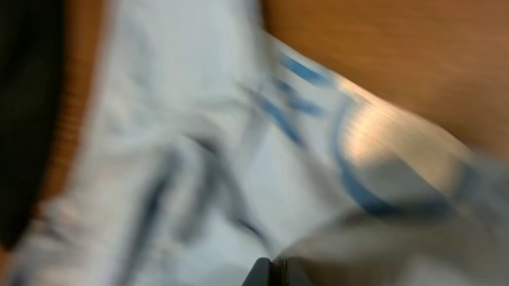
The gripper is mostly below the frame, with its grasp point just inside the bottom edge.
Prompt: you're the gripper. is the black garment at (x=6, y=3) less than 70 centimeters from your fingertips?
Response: Yes

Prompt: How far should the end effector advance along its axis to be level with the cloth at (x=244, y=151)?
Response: 0.08 meters

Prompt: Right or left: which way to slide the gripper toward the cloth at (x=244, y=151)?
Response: Left

